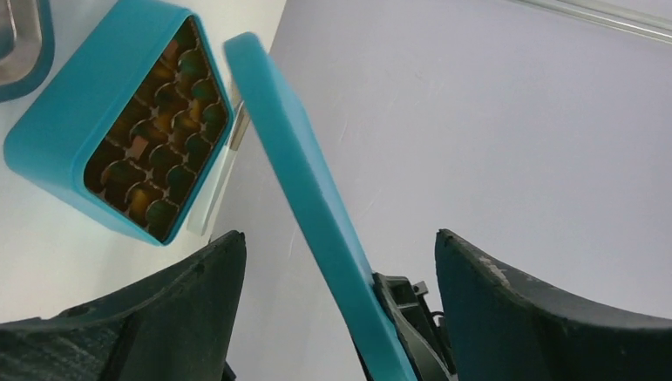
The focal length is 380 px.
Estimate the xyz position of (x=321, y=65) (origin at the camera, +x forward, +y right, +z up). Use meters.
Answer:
(0.765, -0.030, 0.254)

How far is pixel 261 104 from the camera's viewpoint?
14.5 cm

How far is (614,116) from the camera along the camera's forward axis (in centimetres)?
72.4

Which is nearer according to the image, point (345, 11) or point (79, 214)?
point (79, 214)

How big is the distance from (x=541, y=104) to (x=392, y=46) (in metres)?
0.318

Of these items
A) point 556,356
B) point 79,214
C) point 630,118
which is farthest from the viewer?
point 630,118

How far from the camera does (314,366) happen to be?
0.764m

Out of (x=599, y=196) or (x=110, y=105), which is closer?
(x=110, y=105)

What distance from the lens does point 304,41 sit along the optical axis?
767 millimetres

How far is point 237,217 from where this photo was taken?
0.776 meters

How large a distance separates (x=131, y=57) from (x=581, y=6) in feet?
2.679

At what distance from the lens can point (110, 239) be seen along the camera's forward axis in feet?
1.345

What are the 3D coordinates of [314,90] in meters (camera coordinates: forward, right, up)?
(0.766, -0.044, 0.204)

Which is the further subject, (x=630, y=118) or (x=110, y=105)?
(x=630, y=118)

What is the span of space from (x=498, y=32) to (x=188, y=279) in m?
0.815

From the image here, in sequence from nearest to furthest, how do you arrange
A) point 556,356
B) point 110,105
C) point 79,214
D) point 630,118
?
point 556,356
point 110,105
point 79,214
point 630,118

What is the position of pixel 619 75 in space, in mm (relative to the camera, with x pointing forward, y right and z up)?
(724, 560, 227)

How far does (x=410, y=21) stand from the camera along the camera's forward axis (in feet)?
2.470

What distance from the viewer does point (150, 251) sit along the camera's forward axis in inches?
19.72

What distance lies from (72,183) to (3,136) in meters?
0.057

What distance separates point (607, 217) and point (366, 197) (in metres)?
0.476

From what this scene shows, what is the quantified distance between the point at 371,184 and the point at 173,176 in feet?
1.411

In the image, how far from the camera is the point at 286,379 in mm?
768
